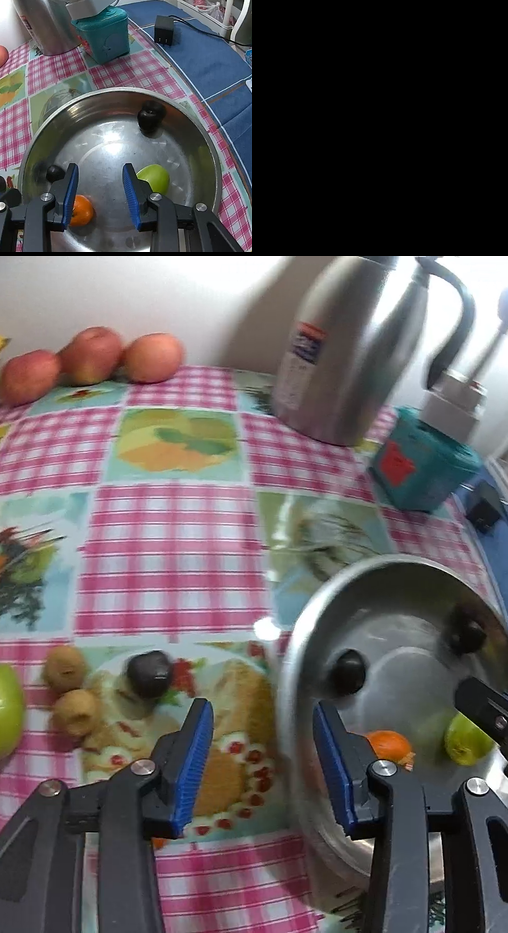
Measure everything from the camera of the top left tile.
> What is the Euclidean distance between the green fruit seen at column 154, row 178 and pixel column 25, row 9? Report lengths in inches.
roughly 13.6 inches
> How much farther off is pixel column 67, row 86 than the green fruit seen at column 154, row 178? Report lengths in inches.
About 4.0 inches.
> Estimate the distance from the camera to pixel column 20, row 11. Report lengths in inches.
I'd say 7.3 inches.
